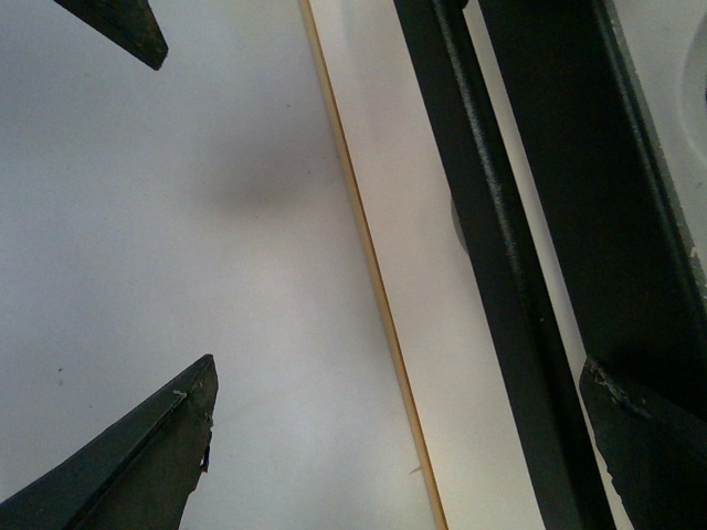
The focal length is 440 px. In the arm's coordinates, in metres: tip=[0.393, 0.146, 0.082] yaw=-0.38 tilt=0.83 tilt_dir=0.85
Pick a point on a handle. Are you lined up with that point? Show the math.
Handle: at (486, 277)
Going straight down, the gripper lands at: (279, 373)
Error right in the picture ≈ 0.011 m
Error up in the picture ≈ 0.017 m
Picture right, in the arm's axes = (cos(yaw), sin(yaw)) = (cos(-0.38), sin(-0.38)) = (0.929, -0.371)
Picture up, in the arm's axes = (-sin(yaw), cos(yaw)) = (0.371, 0.929)
Move = error right × picture right + error up × picture up = 0.011 × (0.929, -0.371) + 0.017 × (0.371, 0.929) = (0.017, 0.012) m
Target = tip + move = (0.393, 0.146) + (0.017, 0.012) = (0.410, 0.158) m
Distance to move = √(0.017² + 0.012²) = 0.021 m
Lined up (within 0.02 m)? 0.021 ≥ 0.02, so no
